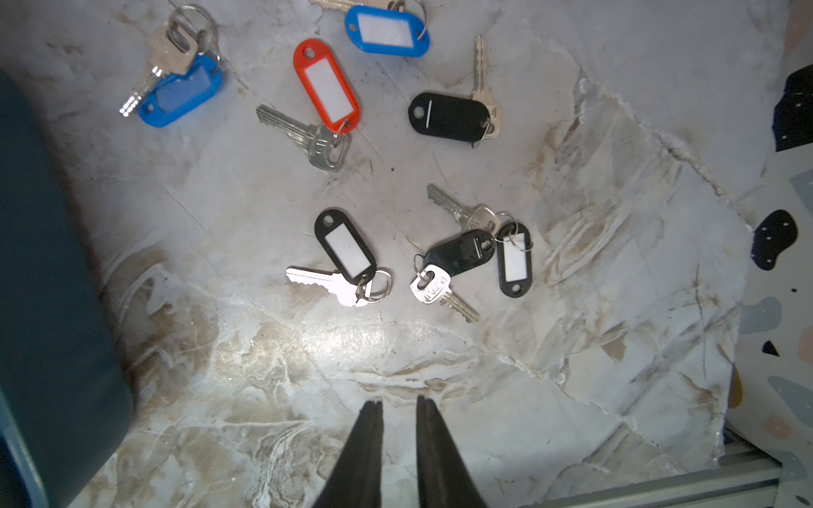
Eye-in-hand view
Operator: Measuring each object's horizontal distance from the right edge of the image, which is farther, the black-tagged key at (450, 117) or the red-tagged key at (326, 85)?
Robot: The red-tagged key
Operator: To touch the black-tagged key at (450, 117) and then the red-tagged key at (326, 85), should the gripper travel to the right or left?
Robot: Left
